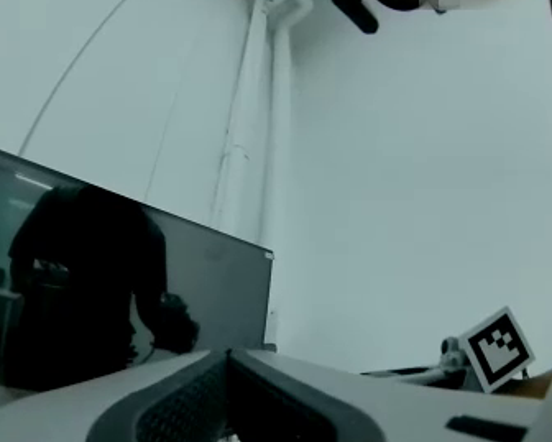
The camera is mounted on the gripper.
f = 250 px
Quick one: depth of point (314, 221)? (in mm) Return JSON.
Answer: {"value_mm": 1028}
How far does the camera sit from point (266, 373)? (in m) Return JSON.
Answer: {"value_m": 0.082}
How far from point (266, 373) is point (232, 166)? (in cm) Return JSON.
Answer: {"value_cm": 66.3}
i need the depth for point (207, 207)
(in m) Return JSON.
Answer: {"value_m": 0.710}
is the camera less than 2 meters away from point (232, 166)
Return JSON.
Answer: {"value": true}
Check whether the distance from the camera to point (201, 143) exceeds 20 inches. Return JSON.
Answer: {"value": true}
